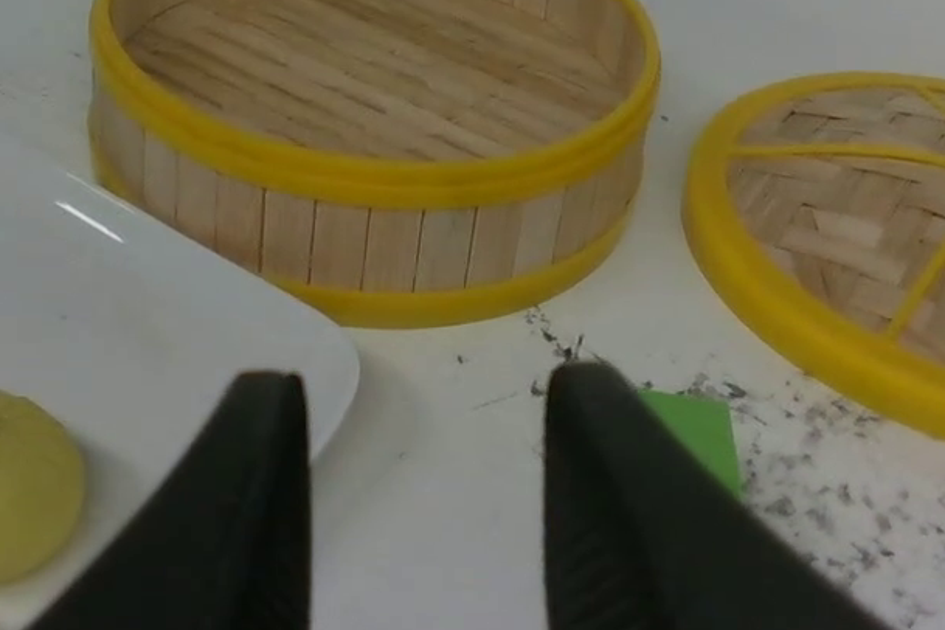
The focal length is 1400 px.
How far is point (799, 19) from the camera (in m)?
0.72
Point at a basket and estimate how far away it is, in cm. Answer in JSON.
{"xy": [377, 61], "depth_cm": 58.9}
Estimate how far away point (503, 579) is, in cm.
40.2
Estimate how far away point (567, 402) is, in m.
0.11
